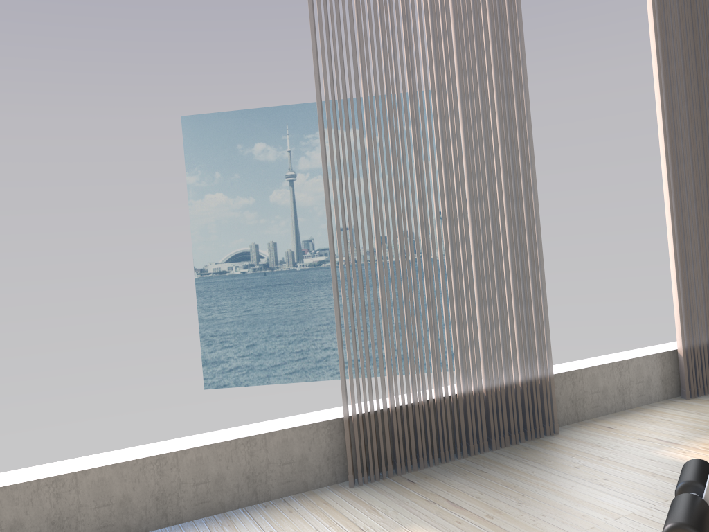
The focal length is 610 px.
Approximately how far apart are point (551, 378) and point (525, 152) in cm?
108

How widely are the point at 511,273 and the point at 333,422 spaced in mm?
1081

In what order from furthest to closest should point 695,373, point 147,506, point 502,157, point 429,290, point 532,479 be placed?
point 695,373, point 502,157, point 429,290, point 532,479, point 147,506

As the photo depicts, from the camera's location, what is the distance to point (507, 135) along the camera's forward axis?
2.85 metres

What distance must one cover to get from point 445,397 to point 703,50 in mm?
2559

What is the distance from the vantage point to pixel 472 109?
2773 mm

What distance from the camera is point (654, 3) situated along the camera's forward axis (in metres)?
3.33

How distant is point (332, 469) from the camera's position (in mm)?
2485

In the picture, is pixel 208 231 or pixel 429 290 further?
pixel 208 231

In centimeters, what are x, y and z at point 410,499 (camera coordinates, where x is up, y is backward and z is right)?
(-86, -226, 21)

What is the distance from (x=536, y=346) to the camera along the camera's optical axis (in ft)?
9.56

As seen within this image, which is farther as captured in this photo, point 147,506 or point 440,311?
point 440,311

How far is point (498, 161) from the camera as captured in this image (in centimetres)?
282

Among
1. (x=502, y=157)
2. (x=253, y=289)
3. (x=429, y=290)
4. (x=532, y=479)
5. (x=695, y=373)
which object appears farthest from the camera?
(x=253, y=289)

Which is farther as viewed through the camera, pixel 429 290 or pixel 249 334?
pixel 249 334

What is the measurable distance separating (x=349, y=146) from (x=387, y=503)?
1.38 meters

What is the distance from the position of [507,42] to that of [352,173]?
3.48ft

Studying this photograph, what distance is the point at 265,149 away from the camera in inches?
1284

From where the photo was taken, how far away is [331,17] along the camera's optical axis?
248 cm

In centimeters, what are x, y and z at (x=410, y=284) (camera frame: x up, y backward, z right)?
(-8, -259, 24)

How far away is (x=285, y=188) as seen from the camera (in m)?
32.5

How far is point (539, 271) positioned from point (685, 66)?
5.22 ft

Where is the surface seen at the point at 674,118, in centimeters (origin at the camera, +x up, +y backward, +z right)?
(81, -337, 176)
